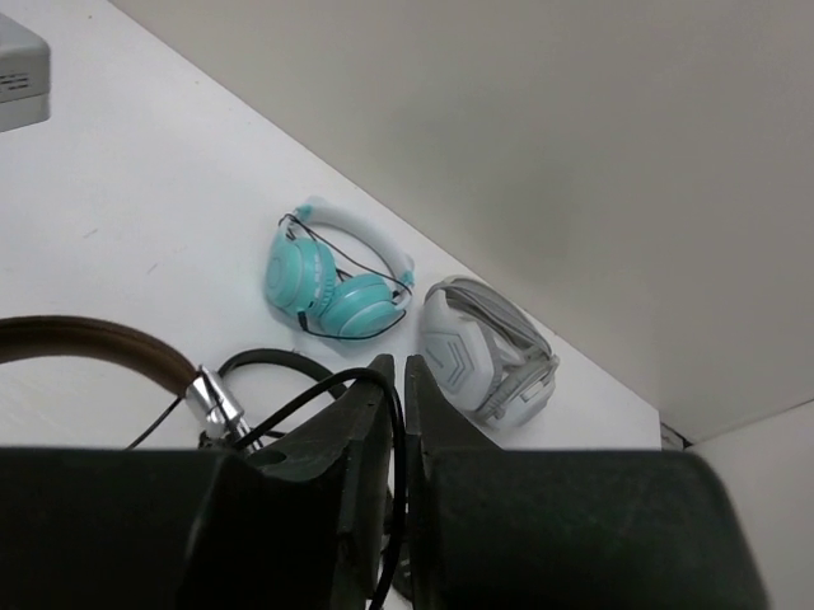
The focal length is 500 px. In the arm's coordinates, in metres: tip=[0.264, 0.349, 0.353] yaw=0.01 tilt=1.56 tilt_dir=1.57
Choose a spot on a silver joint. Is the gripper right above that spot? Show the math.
Silver joint: at (216, 407)
Spot straight below the gripper: (199, 570)
Error right in the picture ≈ -0.037 m (measured in the arm's xy plane; from this camera angle, the point appears right of the landing spot)
Error up in the picture ≈ 0.031 m
Picture right, in the arm's axes = (cos(yaw), sin(yaw)) = (cos(0.01), sin(0.01)) = (1.000, 0.010)
Picture up, in the arm's axes = (-sin(yaw), cos(yaw)) = (-0.010, 1.000)
Move = error right · picture right + error up · picture up = -0.037 · (1.000, 0.010) + 0.031 · (-0.010, 1.000) = (-0.037, 0.031) m
Target = tip + move = (0.264, 0.349) + (-0.037, 0.031) = (0.227, 0.380) m
Distance to move = √((-0.037)² + 0.031²) = 0.048 m
Lined up (within 0.02 m)? 0.048 ≥ 0.02, so no
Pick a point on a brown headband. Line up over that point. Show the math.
Brown headband: at (32, 336)
Spot straight below the gripper: (199, 570)
Error right in the picture ≈ -0.119 m
Error up in the picture ≈ 0.044 m
Picture right, in the arm's axes = (cos(yaw), sin(yaw)) = (cos(0.01), sin(0.01)) = (1.000, 0.010)
Picture up, in the arm's axes = (-sin(yaw), cos(yaw)) = (-0.010, 1.000)
Move = error right · picture right + error up · picture up = -0.119 · (1.000, 0.010) + 0.044 · (-0.010, 1.000) = (-0.119, 0.043) m
Target = tip + move = (0.264, 0.349) + (-0.119, 0.043) = (0.145, 0.392) m
Distance to move = √((-0.119)² + 0.043²) = 0.127 m
Lined up before moving (within 0.02 m)? 0.127 ≥ 0.02, so no
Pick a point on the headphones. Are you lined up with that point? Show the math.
Headphones: at (490, 361)
Spot straight below the gripper: (199, 570)
Error right in the picture ≈ 0.234 m
Error up in the picture ≈ 0.215 m
Picture right, in the arm's axes = (cos(yaw), sin(yaw)) = (cos(0.01), sin(0.01)) = (1.000, 0.010)
Picture up, in the arm's axes = (-sin(yaw), cos(yaw)) = (-0.010, 1.000)
Move = error right · picture right + error up · picture up = 0.234 · (1.000, 0.010) + 0.215 · (-0.010, 1.000) = (0.232, 0.217) m
Target = tip + move = (0.264, 0.349) + (0.232, 0.217) = (0.496, 0.566) m
Distance to move = √(0.232² + 0.217²) = 0.318 m
Lined up (within 0.02 m)? 0.318 ≥ 0.02, so no
